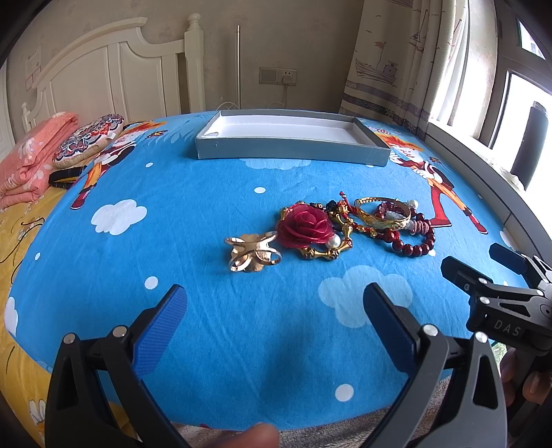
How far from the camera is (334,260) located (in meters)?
0.170

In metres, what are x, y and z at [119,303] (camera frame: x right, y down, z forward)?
(-0.128, 0.062, 0.131)

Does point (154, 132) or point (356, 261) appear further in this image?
point (154, 132)

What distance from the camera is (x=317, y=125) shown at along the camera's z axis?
40.9cm

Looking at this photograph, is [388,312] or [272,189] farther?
[272,189]

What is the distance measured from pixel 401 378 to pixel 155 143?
0.480 m

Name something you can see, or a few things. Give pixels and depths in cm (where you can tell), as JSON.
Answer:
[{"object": "red rose brooch", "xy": [305, 226], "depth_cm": 16.7}, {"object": "dark red bead bracelet", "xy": [414, 241]}, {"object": "gold bangle", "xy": [383, 212]}, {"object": "white headboard", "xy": [104, 79]}, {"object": "gold flower ring", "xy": [254, 257]}, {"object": "patterned round cushion", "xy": [88, 140]}]

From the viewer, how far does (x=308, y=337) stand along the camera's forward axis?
0.420 feet

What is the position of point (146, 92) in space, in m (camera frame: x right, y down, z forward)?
(-0.637, -0.667, 0.750)

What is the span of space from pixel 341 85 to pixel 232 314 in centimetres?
111.5

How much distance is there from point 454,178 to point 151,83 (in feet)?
3.971

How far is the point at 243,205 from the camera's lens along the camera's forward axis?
21.9 cm

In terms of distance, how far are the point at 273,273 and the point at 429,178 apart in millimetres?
330

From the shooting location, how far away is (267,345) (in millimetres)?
124

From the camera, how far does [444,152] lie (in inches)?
15.46

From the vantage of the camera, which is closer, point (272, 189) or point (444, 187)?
point (272, 189)

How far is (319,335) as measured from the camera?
12.9 cm

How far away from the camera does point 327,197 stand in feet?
0.771
